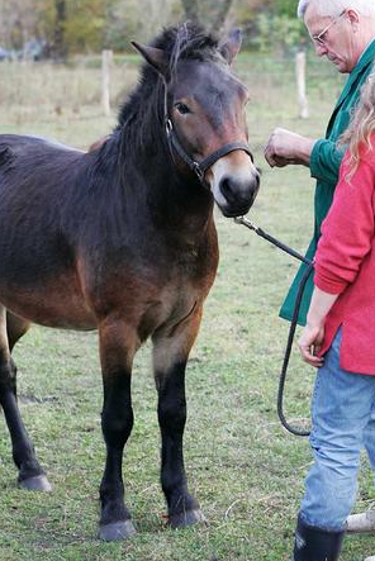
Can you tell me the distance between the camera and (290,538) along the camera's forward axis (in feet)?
12.1

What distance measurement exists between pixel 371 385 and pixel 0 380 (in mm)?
2329

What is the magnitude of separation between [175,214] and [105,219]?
1.05ft

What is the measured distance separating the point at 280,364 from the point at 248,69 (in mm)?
18517

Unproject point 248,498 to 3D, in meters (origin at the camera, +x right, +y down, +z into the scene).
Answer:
(0.27, 0.95, 4.08)

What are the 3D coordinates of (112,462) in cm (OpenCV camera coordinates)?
(-31, 75, 385)

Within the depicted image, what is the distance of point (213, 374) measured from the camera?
5.84m

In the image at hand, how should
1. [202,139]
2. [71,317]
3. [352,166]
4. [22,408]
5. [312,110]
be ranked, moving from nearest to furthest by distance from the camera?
[352,166], [202,139], [71,317], [22,408], [312,110]

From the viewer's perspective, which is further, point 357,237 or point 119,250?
point 119,250

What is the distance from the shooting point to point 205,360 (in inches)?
241

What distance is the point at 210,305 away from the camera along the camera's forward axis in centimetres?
744

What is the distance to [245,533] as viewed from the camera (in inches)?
148

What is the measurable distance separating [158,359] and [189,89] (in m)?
1.21

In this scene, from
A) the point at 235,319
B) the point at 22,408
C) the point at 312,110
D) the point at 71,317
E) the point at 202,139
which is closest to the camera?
the point at 202,139

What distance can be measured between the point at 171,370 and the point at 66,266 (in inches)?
25.1

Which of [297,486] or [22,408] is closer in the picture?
[297,486]

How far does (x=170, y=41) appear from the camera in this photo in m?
3.57

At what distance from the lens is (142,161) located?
3714mm

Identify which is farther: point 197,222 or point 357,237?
point 197,222

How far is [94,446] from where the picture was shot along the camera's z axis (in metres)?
4.79

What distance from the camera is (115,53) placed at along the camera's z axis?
36.3m

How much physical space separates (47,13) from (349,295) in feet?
119

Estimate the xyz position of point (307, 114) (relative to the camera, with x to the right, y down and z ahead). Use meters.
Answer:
(2.63, -3.64, 20.29)
